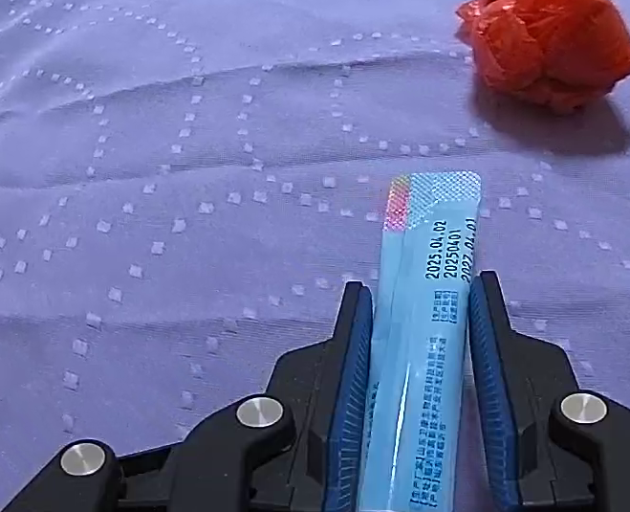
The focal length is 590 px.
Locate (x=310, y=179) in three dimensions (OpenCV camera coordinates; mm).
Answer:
(-1, -23, 175)

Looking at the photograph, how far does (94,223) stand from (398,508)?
0.12 meters

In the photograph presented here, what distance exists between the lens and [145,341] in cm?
14.8

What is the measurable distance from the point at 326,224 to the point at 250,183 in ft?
0.09

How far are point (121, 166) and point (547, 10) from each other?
0.14 meters

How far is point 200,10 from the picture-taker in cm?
23.2

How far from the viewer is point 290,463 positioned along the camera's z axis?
7.9 cm

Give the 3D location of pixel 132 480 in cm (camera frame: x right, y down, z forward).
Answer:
(-2.7, 3.3, 7.9)

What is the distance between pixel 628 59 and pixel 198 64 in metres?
0.15

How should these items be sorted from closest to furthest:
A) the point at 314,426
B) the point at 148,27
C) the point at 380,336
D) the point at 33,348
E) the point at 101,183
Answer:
the point at 314,426, the point at 380,336, the point at 33,348, the point at 101,183, the point at 148,27

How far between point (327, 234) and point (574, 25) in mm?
98

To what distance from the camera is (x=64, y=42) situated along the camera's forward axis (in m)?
0.23

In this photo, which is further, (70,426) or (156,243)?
(156,243)

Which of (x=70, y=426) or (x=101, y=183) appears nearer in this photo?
(x=70, y=426)

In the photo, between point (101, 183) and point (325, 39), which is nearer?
point (101, 183)

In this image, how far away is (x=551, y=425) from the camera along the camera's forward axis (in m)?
0.08

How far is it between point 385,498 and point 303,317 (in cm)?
6.1

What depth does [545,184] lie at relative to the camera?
0.547 ft

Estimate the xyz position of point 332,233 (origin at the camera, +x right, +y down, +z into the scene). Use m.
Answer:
(0.005, -0.006, 0.163)

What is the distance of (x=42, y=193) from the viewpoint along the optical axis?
0.587ft

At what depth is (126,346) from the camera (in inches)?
5.80

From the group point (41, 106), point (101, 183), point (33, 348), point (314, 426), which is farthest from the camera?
point (41, 106)

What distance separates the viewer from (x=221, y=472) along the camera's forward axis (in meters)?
0.07
